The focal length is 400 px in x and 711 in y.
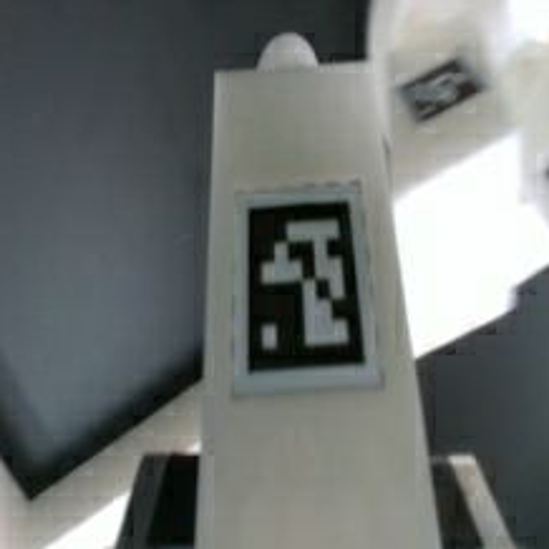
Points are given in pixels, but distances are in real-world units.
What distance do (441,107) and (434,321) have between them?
0.125 feet

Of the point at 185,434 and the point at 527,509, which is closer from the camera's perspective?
the point at 185,434

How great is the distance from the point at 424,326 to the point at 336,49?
0.317 feet

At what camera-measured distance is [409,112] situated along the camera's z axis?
0.132 meters

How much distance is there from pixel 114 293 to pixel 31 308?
45mm

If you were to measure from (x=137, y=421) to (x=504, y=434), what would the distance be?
0.819 ft

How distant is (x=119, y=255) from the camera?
21.5 cm

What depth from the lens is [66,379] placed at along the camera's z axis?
23.6 centimetres

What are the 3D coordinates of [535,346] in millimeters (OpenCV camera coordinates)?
(168, 26, 256)

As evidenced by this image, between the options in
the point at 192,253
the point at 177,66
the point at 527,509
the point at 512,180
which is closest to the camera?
the point at 512,180

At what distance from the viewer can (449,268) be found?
118 millimetres

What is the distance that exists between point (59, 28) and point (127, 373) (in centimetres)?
11.3

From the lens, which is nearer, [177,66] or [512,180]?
[512,180]

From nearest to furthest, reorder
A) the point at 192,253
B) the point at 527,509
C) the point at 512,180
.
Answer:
the point at 512,180, the point at 192,253, the point at 527,509

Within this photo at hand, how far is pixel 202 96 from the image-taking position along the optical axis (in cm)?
19.2

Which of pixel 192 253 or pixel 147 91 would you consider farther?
pixel 192 253

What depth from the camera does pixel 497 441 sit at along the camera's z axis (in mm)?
282

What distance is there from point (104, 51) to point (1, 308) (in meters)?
0.105

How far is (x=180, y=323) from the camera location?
23.1 cm

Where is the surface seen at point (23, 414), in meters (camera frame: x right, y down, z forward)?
(-0.151, 0.047, 0.242)

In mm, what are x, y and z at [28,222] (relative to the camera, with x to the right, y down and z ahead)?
(-126, -15, 206)

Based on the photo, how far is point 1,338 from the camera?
0.739 feet

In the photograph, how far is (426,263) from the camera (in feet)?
0.383
